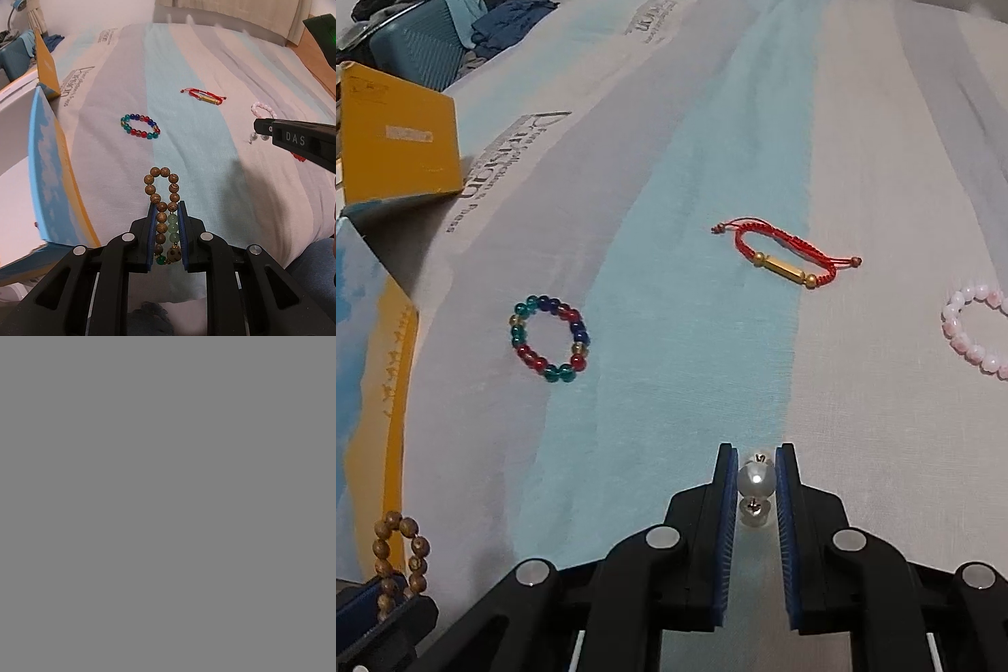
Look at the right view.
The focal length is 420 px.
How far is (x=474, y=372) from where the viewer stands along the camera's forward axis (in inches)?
10.85

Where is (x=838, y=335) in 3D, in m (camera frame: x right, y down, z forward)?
(0.101, -0.001, 0.241)

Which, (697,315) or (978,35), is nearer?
(697,315)

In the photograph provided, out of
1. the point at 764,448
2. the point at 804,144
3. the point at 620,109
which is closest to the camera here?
the point at 764,448

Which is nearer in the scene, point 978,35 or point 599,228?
point 599,228

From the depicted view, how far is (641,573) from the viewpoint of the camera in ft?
0.226

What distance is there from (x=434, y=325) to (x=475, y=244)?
0.087 meters

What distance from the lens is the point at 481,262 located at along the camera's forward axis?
34.2 cm

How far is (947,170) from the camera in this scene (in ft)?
1.079

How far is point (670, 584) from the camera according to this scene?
7.0 cm

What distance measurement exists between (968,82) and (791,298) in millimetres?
583

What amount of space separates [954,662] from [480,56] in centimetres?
132.3

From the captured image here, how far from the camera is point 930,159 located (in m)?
0.343

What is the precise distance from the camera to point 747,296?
268mm

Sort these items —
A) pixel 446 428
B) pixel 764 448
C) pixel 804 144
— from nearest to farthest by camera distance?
pixel 764 448
pixel 446 428
pixel 804 144

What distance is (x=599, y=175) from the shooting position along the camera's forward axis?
15.35 inches

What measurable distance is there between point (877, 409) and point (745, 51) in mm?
624

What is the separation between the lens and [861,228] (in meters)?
0.292

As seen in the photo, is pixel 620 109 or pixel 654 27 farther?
pixel 654 27

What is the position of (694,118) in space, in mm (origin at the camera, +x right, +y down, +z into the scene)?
(16, -250, 438)

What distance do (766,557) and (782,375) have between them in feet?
0.339

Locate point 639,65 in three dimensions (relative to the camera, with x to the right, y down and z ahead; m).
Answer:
(-0.078, -0.447, 0.594)

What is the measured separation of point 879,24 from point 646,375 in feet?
2.802
